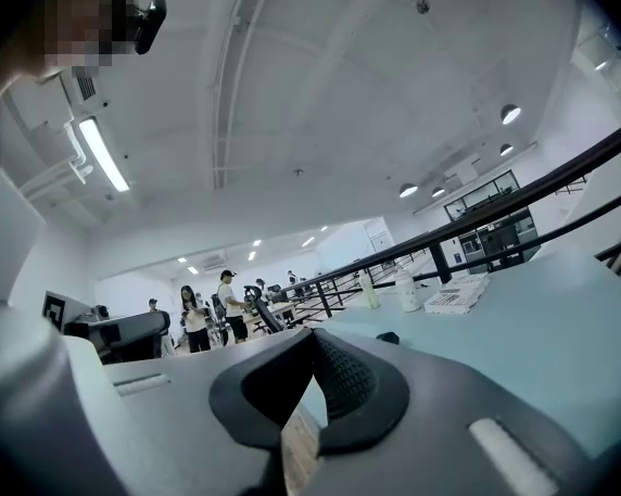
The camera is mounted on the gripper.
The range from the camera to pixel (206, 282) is 612.9 centimetres.
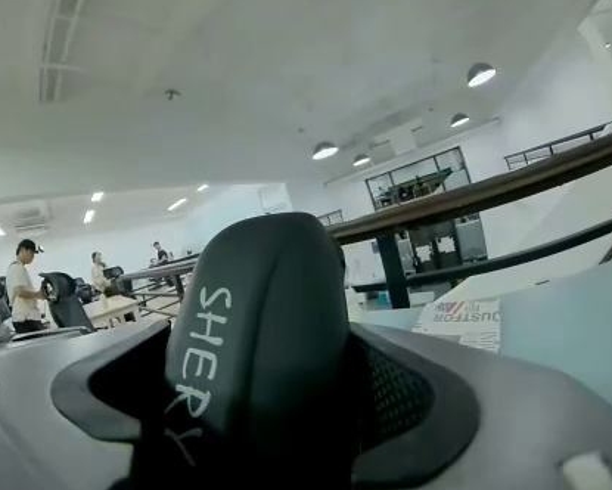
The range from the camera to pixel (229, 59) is 235.0 centimetres.
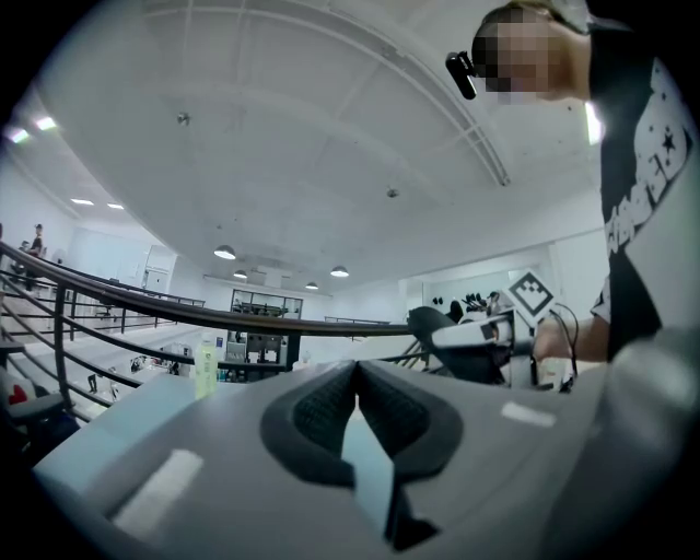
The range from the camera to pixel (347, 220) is 412.9 centimetres.
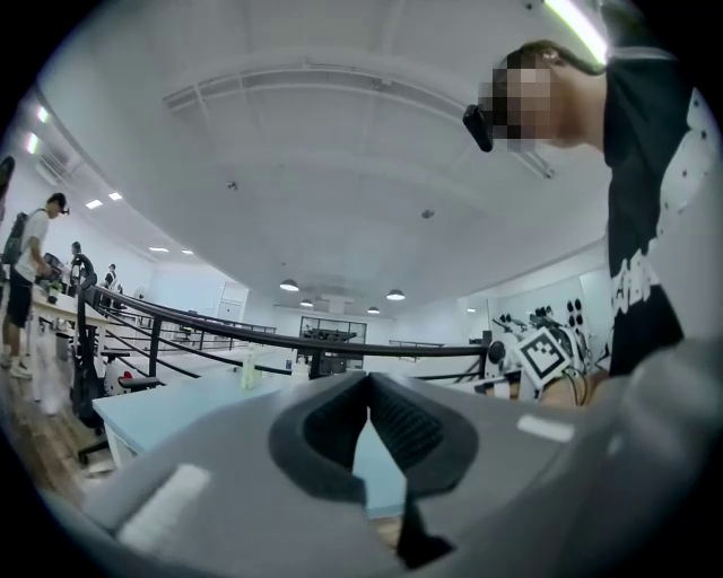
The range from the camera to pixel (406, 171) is 236.6 centimetres.
